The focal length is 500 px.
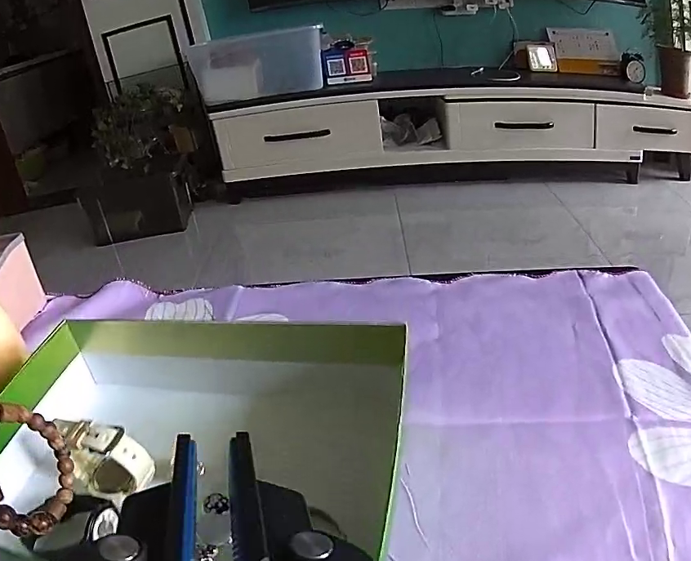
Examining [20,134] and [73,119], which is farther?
[73,119]

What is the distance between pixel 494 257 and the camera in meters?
1.437

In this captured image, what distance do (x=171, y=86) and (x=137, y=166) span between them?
1.408 ft

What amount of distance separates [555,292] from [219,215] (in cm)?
155.7

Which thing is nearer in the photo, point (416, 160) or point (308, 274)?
point (308, 274)

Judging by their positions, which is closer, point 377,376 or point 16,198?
point 377,376

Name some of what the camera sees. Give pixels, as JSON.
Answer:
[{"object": "chain", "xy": [215, 554]}]

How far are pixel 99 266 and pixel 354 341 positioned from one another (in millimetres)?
1565

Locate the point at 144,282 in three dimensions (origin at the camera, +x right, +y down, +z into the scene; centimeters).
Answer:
(-62.8, 0.3, 149.8)

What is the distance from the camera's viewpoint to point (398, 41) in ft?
6.131

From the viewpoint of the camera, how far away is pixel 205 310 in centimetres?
49.5

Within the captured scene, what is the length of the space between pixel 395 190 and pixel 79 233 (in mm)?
1312

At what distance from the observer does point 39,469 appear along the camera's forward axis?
31.7cm

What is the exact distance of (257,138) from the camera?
1.765 m

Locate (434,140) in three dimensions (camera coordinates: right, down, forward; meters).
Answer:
(0.352, -0.520, 1.824)

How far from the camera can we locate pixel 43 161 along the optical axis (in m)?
2.821

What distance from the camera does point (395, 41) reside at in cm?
186.7

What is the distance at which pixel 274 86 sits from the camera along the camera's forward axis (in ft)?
5.600
